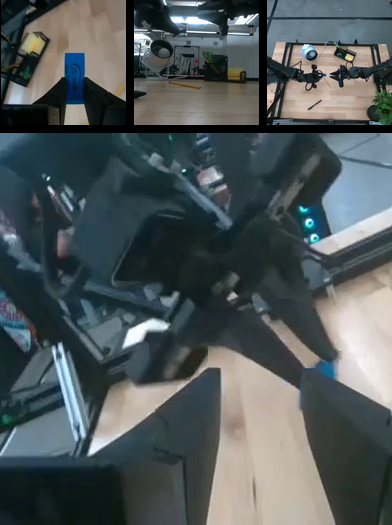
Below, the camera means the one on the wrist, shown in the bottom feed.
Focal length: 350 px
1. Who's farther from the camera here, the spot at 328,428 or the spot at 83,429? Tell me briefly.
The spot at 83,429 is more distant.
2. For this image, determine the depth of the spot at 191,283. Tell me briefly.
Estimated at 8 inches.
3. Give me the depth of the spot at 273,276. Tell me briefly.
Maybe 7 inches.
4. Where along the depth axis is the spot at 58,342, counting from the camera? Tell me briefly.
The depth is 23 inches.
